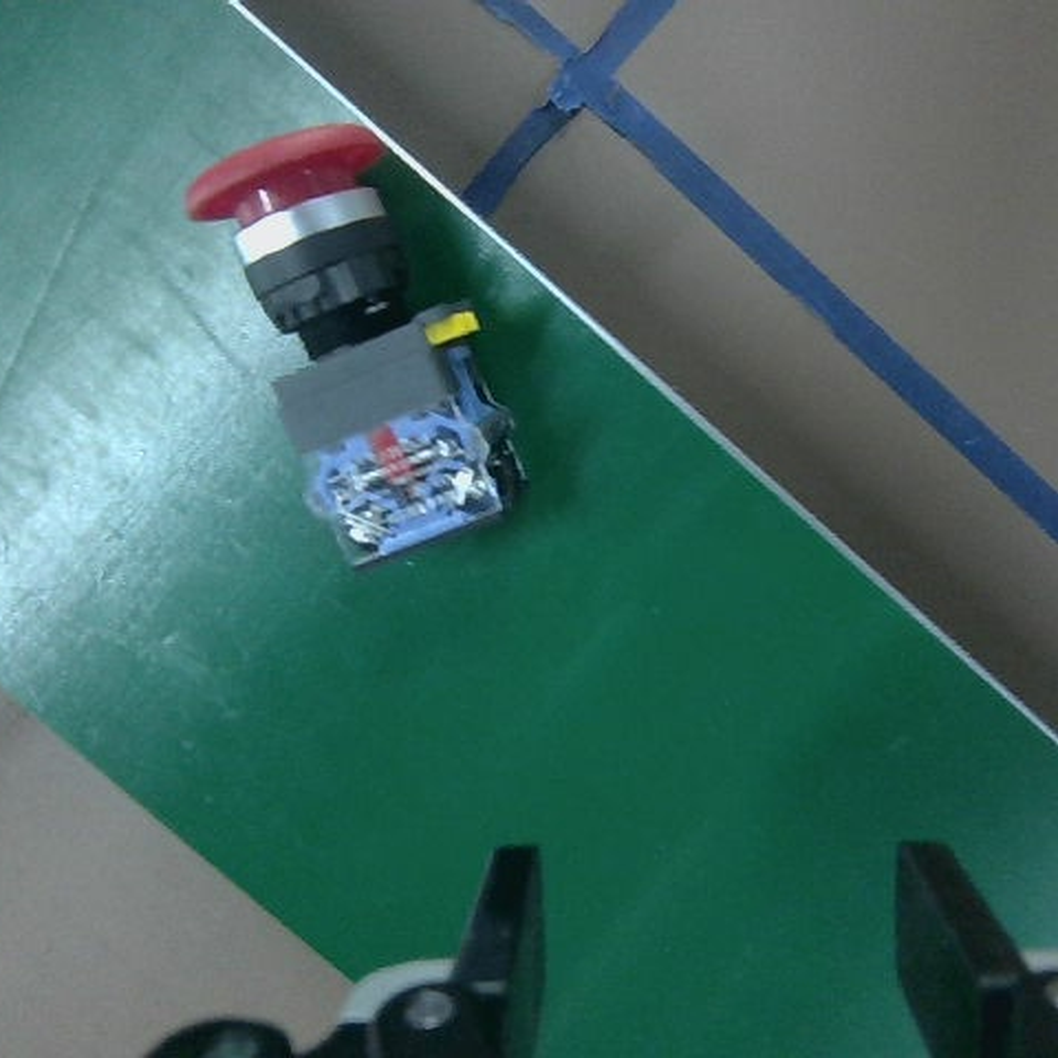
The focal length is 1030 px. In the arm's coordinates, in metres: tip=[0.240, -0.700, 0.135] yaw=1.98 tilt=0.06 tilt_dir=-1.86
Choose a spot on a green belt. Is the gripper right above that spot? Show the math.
Green belt: at (660, 706)
Spot straight below the gripper: (710, 769)
Error right in the image ≈ -0.011 m
Error up in the image ≈ 0.015 m
Image right, in the arm's axes = (cos(yaw), sin(yaw)) = (cos(1.98), sin(1.98)) = (-0.398, 0.917)
Image up, in the arm's axes = (-sin(yaw), cos(yaw)) = (-0.917, -0.398)
Move = error right × image right + error up × image up = -0.011 × (-0.398, 0.917) + 0.015 × (-0.917, -0.398) = (-0.009, -0.016) m
Target = tip + move = (0.240, -0.700) + (-0.009, -0.016) = (0.231, -0.716) m
Distance to move = √((-0.009)² + (-0.016)²) = 0.018 m
Lined up (within 0.02 m)? 0.018 < 0.02, so yes
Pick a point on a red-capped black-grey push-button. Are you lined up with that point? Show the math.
Red-capped black-grey push-button: at (375, 389)
Spot straight below the gripper: (710, 769)
Error right in the image ≈ -0.063 m
Error up in the image ≈ 0.083 m
Image right, in the arm's axes = (cos(yaw), sin(yaw)) = (cos(1.98), sin(1.98)) = (-0.398, 0.917)
Image up, in the arm's axes = (-sin(yaw), cos(yaw)) = (-0.917, -0.398)
Move = error right × image right + error up × image up = -0.063 × (-0.398, 0.917) + 0.083 × (-0.917, -0.398) = (-0.051, -0.091) m
Target = tip + move = (0.240, -0.700) + (-0.051, -0.091) = (0.189, -0.791) m
Distance to move = √((-0.051)² + (-0.091)²) = 0.104 m
Lined up (within 0.02 m)? 0.104 ≥ 0.02, so no
